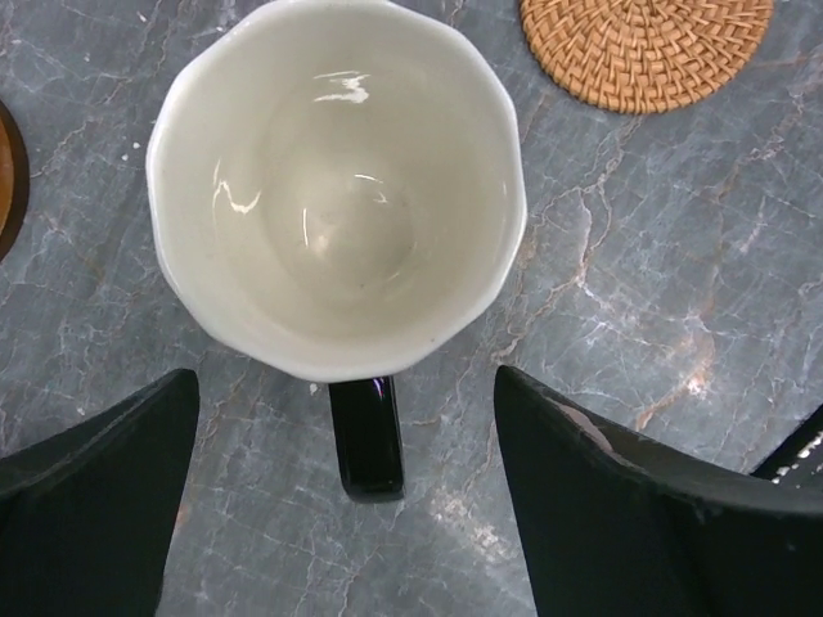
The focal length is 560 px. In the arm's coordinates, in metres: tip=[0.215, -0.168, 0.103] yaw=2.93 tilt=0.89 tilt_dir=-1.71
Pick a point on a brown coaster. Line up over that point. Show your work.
Brown coaster: at (639, 54)
Spot straight below the gripper: (343, 379)
Gap right in the picture: about 0.113 m
Gap up in the picture: about 0.122 m
Picture right, in the arm's axes = (cos(yaw), sin(yaw)) = (cos(2.93), sin(2.93)) = (-0.978, 0.210)
Picture up, in the arm's axes = (-sin(yaw), cos(yaw)) = (-0.210, -0.978)
Move = gap right * picture right + gap up * picture up = 0.113 * (-0.978, 0.210) + 0.122 * (-0.210, -0.978) = (-0.136, -0.096) m
Target = tip + move = (0.215, -0.168) + (-0.136, -0.096) = (0.079, -0.264) m
Length of the move = sqrt((-0.136)^2 + (-0.096)^2) = 0.166 m
Lined up already (within 0.02 m)? 0.166 >= 0.02, so no
